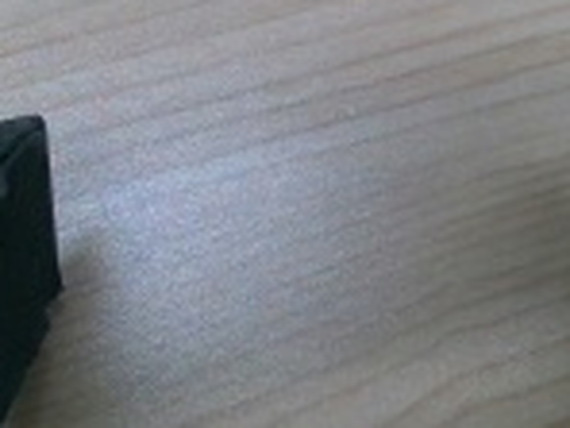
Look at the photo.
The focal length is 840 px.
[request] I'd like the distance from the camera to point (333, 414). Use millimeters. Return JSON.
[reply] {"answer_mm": 101}
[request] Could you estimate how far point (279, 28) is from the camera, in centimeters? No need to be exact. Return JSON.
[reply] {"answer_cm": 12}
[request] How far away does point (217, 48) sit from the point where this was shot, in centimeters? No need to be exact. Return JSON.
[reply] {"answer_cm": 12}
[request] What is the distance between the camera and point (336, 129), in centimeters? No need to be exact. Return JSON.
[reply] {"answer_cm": 12}
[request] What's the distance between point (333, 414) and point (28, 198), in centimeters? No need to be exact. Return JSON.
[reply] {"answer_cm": 4}
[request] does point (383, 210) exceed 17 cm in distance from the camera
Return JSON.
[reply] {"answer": false}
